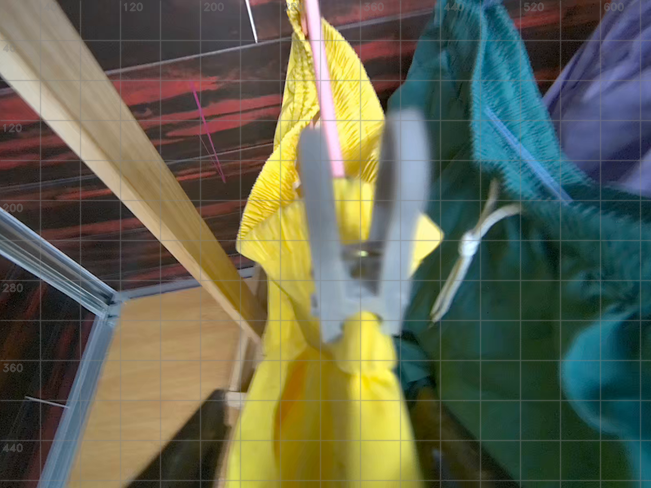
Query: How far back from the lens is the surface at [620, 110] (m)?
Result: The camera is 0.235 metres from the surface at [620, 110].
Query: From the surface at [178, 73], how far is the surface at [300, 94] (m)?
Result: Roughly 0.176 metres in a straight line.
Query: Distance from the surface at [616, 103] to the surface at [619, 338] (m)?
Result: approx 0.224 metres
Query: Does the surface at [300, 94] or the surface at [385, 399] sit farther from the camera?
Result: It's the surface at [300, 94].
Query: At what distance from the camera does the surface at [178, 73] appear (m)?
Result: I'd say 0.292 metres.
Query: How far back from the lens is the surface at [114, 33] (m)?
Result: 0.256 metres or so.
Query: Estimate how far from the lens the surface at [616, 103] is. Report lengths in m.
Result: The camera is 0.235 metres from the surface at [616, 103].
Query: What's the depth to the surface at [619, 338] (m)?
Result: That's 0.114 metres.
